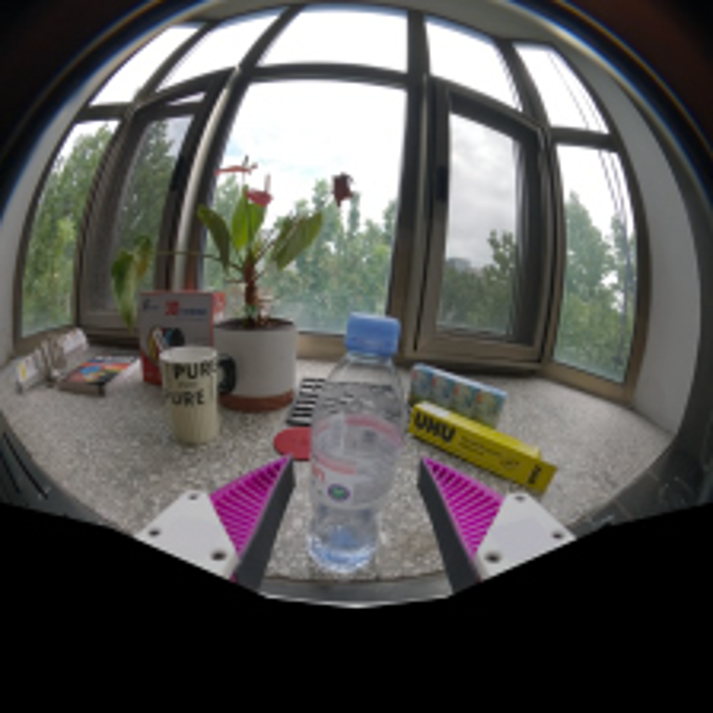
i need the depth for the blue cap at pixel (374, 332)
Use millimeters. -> 153 millimeters
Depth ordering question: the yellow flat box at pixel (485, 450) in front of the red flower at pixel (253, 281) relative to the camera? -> yes
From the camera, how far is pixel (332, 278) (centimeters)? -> 85.5 centimeters
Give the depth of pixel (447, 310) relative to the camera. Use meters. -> 0.905 meters
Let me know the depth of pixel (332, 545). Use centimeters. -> 17.8 centimeters
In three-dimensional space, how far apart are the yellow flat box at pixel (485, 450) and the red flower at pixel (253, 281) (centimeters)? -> 49.6 centimeters
